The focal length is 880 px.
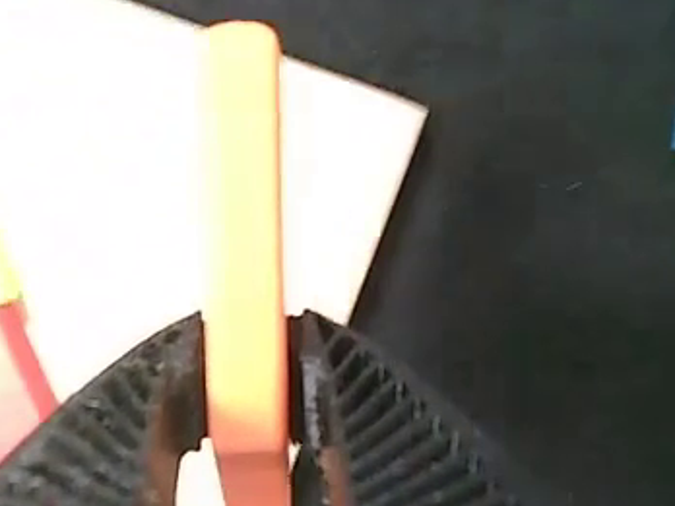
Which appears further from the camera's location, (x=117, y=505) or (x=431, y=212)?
(x=431, y=212)

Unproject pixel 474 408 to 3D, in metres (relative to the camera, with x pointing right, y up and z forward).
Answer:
(0.027, -0.031, 0.176)

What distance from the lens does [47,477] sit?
9.5 centimetres

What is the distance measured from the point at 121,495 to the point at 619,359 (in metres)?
0.113

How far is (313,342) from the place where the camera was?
0.410 ft

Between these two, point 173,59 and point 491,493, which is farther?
point 173,59

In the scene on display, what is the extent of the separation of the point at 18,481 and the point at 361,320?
0.091 m

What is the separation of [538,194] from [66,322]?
9.7cm

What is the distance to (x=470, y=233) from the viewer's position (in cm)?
17.5

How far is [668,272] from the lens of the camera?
0.574ft

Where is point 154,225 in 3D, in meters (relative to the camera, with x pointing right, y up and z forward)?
(-0.037, 0.005, 0.175)

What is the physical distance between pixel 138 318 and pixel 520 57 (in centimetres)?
9.2

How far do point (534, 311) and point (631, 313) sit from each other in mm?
19

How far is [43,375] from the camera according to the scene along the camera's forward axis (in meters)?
0.174

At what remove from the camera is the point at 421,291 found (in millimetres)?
175

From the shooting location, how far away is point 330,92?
0.173 meters

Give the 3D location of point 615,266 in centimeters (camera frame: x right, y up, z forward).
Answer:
(5.4, -0.3, 17.5)

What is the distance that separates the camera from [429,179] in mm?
175

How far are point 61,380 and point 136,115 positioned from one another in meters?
0.055

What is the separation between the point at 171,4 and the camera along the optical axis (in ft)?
0.574
